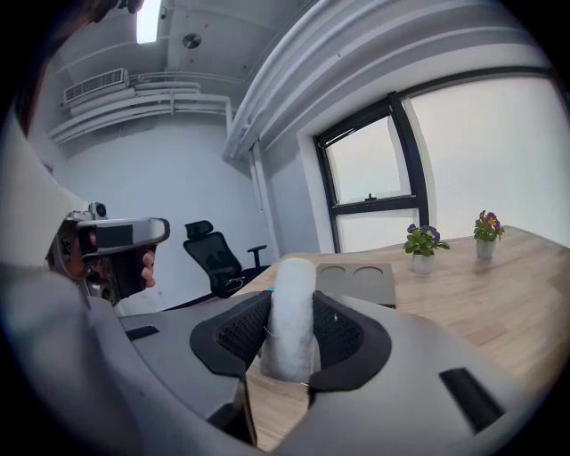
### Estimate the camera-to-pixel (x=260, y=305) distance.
about 0.09 meters

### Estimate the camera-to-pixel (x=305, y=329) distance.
about 0.08 meters

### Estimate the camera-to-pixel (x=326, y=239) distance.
about 1.45 meters

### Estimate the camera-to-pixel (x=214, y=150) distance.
about 1.72 meters

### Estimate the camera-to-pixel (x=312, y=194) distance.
about 1.34 meters

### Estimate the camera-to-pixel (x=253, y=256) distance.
about 2.04 meters

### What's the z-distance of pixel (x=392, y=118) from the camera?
about 0.73 meters

